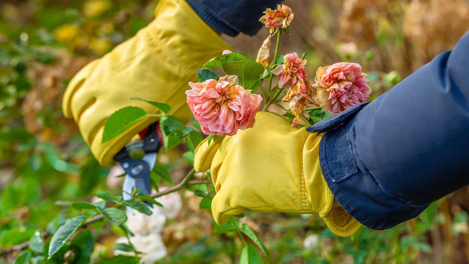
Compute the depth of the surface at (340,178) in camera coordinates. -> 57.5 centimetres.
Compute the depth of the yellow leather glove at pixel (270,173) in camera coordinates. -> 60.4 centimetres.
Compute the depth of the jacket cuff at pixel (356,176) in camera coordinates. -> 57.5 centimetres.
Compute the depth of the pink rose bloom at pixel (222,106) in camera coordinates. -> 56.9 centimetres.
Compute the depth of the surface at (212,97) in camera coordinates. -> 56.5 centimetres.
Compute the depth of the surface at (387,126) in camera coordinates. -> 54.6 centimetres.
